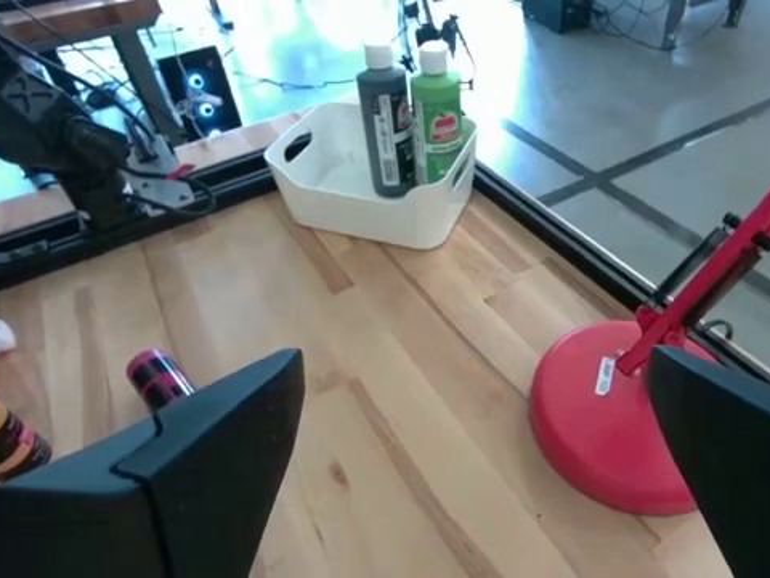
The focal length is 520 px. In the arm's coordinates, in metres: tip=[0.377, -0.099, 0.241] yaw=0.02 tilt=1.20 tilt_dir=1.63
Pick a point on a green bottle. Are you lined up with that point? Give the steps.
Green bottle: pixel (438, 109)
Where the gripper would land if lowered vertically: below the picture
Offset right in the picture ≈ -0.026 m
Offset up in the picture ≈ 0.410 m
Picture right, in the arm's axes = (cos(yaw), sin(yaw)) = (cos(0.02), sin(0.02)) = (1.000, 0.020)
Picture up, in the arm's axes = (-sin(yaw), cos(yaw)) = (-0.020, 1.000)
Move = offset right * picture right + offset up * picture up = -0.026 * (1.000, 0.020) + 0.410 * (-0.020, 1.000) = (-0.034, 0.409) m
New position = tip + move = (0.377, -0.099) + (-0.034, 0.409) = (0.343, 0.310) m
Distance to move = sqrt((-0.034)^2 + 0.409^2) = 0.410 m
Lined up (within 0.02 m)? 0.410 >= 0.02, so no
